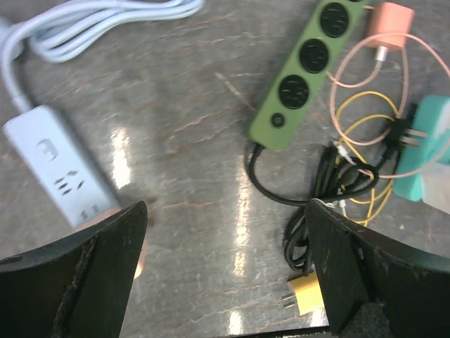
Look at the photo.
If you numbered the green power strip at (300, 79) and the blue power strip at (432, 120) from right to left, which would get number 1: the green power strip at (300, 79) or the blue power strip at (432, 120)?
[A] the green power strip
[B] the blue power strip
B
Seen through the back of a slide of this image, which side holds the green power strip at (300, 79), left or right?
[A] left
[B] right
A
